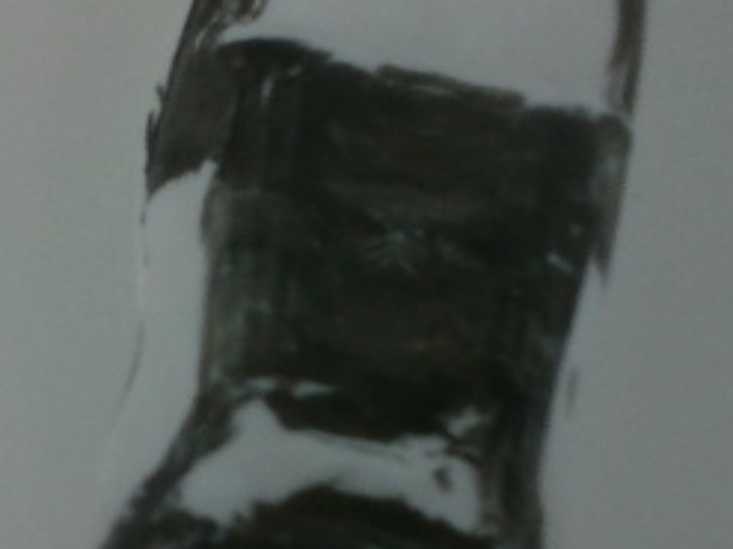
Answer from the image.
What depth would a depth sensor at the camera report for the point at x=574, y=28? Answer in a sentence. I'd estimate 6.0 inches.
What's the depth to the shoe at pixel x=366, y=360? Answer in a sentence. I'd say 5.0 inches.
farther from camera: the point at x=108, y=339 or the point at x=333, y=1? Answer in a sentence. It would be the point at x=108, y=339.
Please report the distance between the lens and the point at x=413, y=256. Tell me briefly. About 5.2 inches.
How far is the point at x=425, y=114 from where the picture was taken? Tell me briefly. Depth: 5.5 inches.
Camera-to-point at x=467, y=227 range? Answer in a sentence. Its depth is about 5.4 inches.
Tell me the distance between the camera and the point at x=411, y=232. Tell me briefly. Looks like 5.3 inches.
